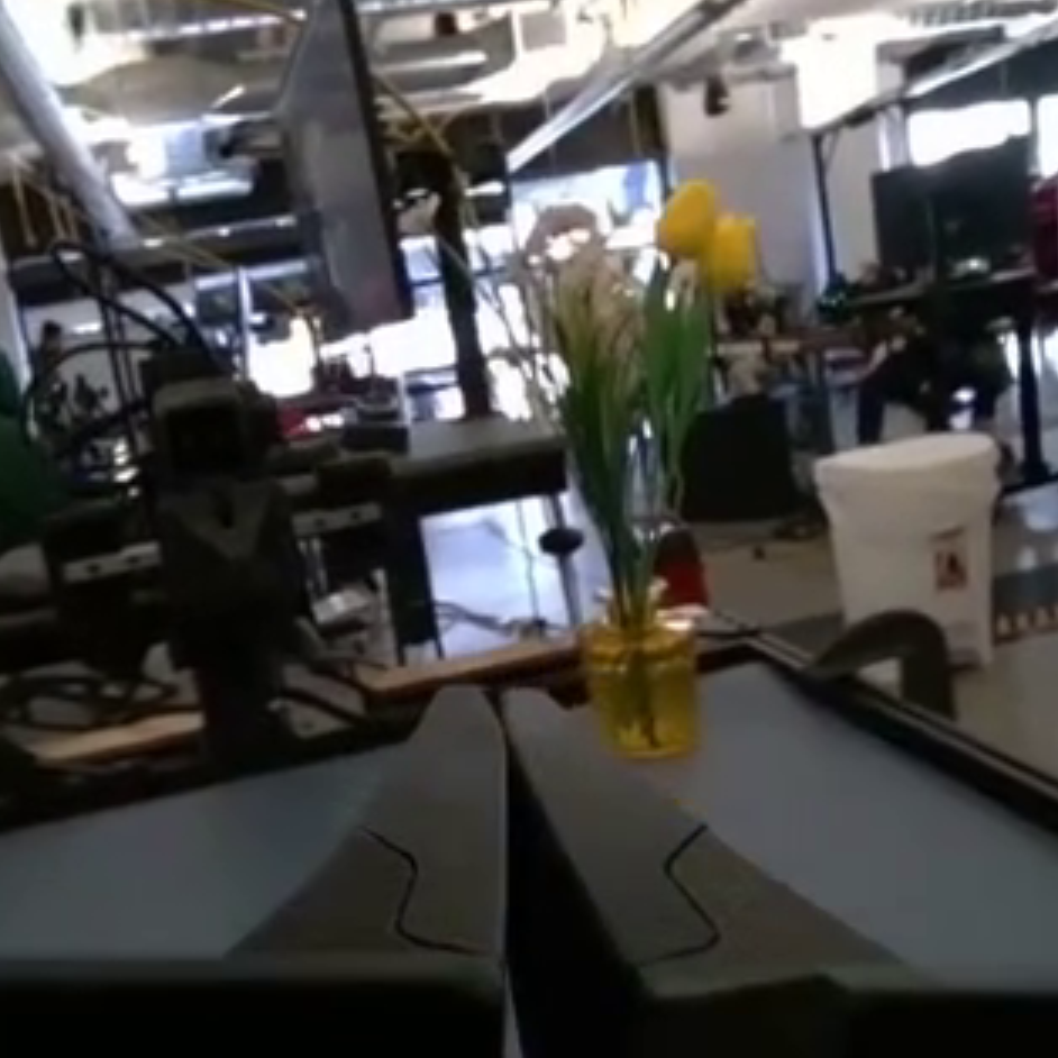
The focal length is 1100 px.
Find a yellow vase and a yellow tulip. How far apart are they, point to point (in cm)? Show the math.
Yellow vase: pixel (635, 662), depth ≈ 65.1 cm
Yellow tulip: pixel (695, 207), depth ≈ 64.1 cm
Difference in the image plane ≈ 26.9 cm
Depth difference = 65.1 - 64.1 = 1.0 cm
Straight-line distance = √(difference in the image plane² + depth difference²) = √(26.9² + 1.0²) = 26.9 cm
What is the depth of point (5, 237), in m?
5.117
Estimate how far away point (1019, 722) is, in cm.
260.1
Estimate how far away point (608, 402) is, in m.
0.657
